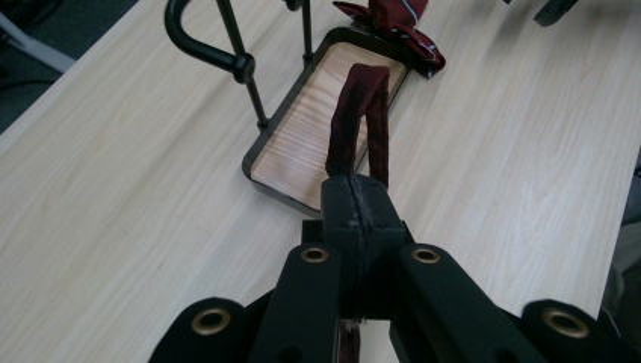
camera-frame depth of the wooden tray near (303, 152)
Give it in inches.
12.7 in

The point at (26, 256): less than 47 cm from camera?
yes

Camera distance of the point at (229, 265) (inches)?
11.5 in

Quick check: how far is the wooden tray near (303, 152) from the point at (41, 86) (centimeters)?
149.2 cm

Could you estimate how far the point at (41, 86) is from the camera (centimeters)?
128.7 cm

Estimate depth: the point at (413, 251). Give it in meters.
0.075 m

